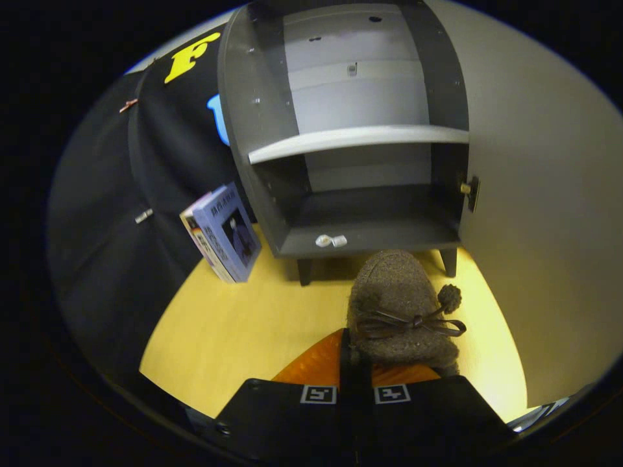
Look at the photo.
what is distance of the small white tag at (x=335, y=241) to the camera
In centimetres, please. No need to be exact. 40
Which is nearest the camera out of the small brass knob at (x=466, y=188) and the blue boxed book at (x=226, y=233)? small brass knob
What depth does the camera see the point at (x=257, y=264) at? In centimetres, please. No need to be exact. 61
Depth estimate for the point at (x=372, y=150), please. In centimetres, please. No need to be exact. 52
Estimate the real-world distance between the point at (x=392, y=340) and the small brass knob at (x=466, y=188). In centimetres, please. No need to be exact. 29
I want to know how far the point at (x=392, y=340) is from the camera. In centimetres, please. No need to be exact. 10
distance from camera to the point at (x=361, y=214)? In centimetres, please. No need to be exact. 46
